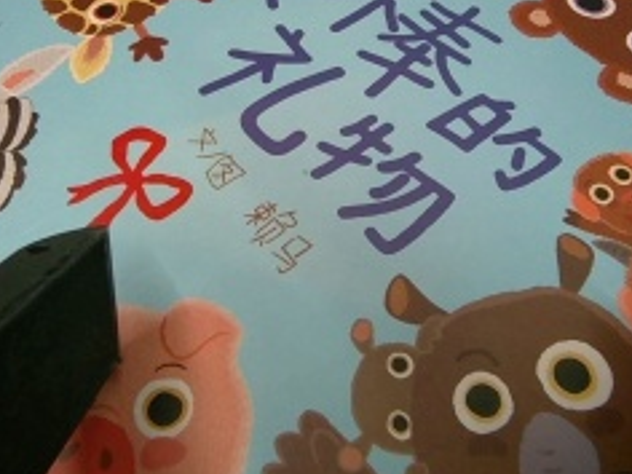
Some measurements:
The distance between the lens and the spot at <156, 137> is 0.12 m.
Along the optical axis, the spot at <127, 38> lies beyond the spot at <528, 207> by 0.02 m.
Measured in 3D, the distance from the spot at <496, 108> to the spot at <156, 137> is 0.07 m.
